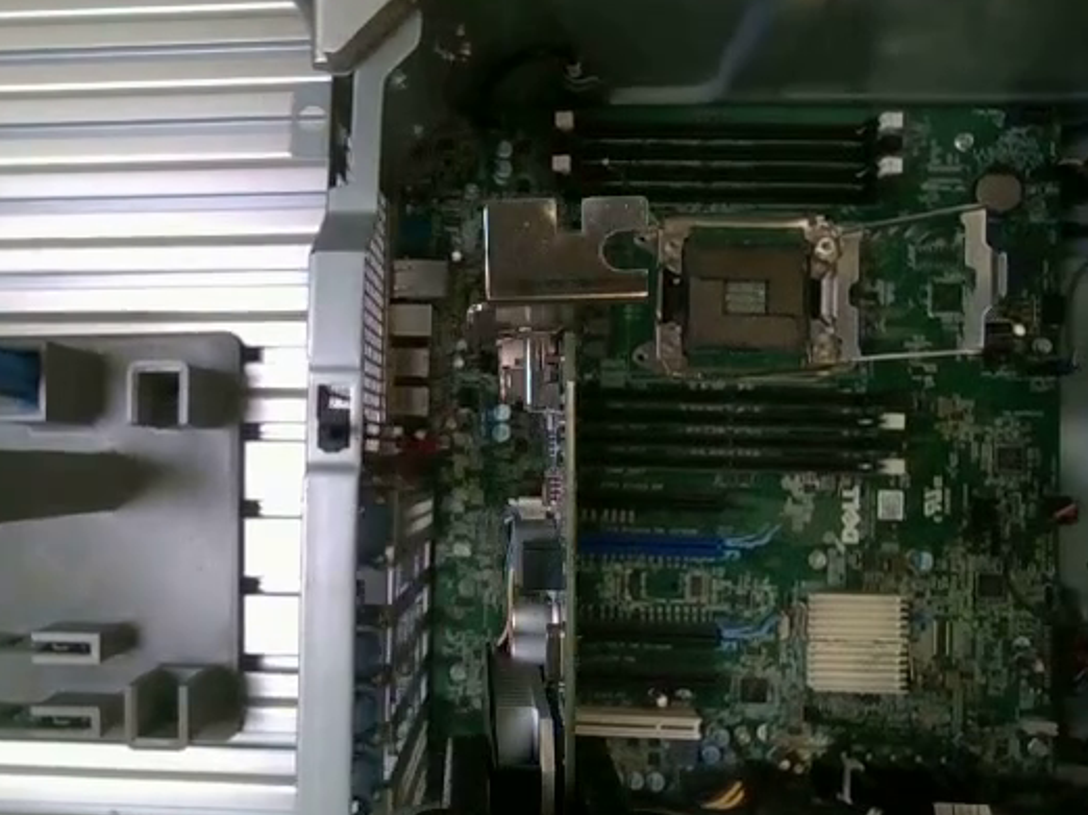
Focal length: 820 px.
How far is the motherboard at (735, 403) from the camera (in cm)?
38.2
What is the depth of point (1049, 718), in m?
0.36
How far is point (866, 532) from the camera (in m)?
0.38
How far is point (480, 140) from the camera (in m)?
0.39
